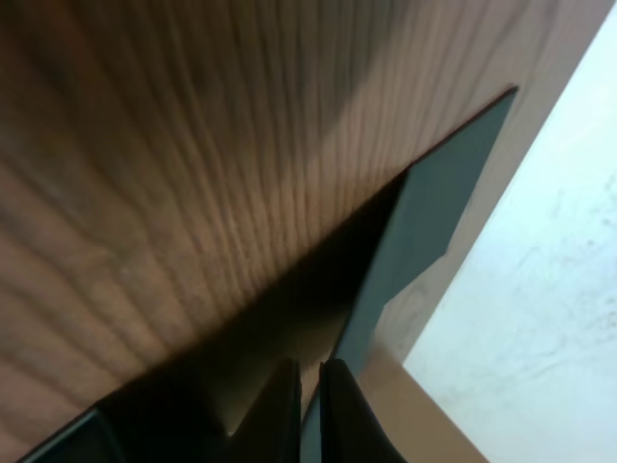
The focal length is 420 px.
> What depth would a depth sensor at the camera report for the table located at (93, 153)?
3.4 inches.
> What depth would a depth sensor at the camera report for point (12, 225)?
3.4 inches.
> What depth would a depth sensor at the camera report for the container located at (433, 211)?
10.5 inches.
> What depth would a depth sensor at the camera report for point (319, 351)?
13.8 inches.
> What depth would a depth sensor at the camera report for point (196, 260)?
5.5 inches.
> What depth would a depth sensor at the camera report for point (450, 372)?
30.5 inches.
